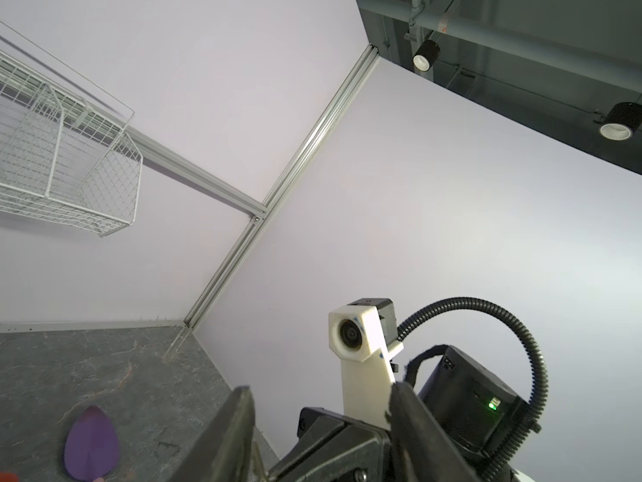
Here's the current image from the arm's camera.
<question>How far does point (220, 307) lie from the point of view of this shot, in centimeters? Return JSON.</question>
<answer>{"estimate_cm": 88.8}</answer>
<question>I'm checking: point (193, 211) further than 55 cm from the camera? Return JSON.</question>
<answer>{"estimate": true}</answer>
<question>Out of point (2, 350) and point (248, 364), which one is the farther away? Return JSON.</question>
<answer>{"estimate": "point (248, 364)"}</answer>
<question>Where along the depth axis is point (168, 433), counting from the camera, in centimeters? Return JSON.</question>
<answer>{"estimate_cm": 54.4}</answer>
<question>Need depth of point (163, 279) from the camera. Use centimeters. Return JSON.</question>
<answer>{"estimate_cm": 75.3}</answer>
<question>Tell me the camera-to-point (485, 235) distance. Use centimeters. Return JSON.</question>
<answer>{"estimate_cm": 67.3}</answer>
